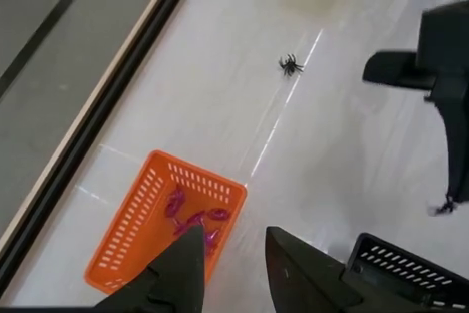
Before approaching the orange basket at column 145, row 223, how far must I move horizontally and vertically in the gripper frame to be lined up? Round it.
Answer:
8 cm to the left, then 12 cm down
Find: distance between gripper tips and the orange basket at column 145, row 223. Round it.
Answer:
28 cm
